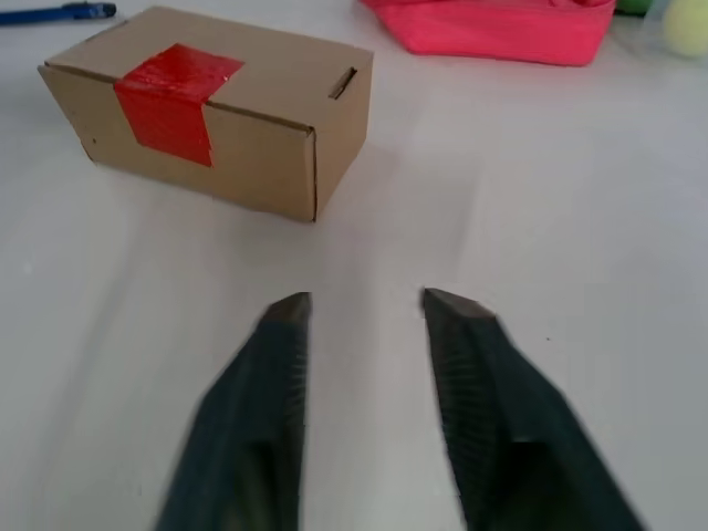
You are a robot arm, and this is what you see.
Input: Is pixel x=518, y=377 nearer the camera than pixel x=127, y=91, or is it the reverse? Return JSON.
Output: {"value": "pixel x=518, y=377"}
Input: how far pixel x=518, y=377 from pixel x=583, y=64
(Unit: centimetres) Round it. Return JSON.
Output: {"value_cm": 42}
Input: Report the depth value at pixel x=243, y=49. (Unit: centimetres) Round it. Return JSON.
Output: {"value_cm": 25}
